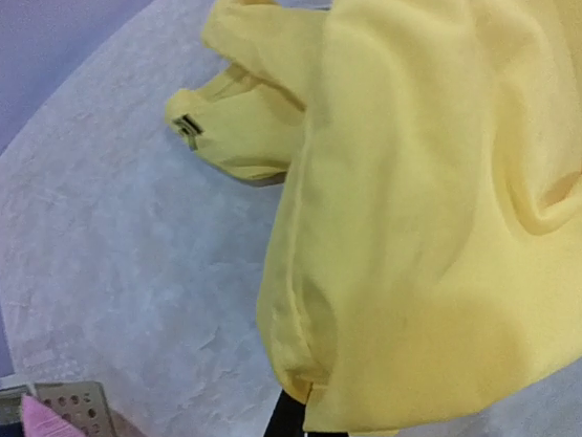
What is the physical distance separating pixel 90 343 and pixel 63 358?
5.5cm

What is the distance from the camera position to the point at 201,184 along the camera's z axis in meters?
0.301

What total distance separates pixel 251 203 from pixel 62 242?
242mm

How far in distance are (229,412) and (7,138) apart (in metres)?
0.574

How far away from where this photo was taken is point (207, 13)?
14.31 inches

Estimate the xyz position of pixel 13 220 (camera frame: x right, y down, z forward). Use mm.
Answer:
(-394, 5, 401)

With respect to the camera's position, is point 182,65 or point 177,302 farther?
point 182,65

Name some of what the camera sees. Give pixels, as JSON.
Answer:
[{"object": "shorts", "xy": [444, 227]}, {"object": "pale mesh basket", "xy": [77, 406]}]

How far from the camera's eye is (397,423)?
79 mm

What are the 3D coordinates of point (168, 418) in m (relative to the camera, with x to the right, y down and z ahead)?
(-0.105, 0.170, 0.259)

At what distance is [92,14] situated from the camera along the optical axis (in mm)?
399

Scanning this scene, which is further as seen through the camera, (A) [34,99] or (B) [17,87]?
(A) [34,99]

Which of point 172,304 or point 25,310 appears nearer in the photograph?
point 172,304

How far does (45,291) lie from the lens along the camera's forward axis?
343 millimetres

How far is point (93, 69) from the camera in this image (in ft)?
1.360

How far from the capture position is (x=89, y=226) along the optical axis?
33.8 centimetres

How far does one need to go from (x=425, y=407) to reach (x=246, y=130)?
22.1cm

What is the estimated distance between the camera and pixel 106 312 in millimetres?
304
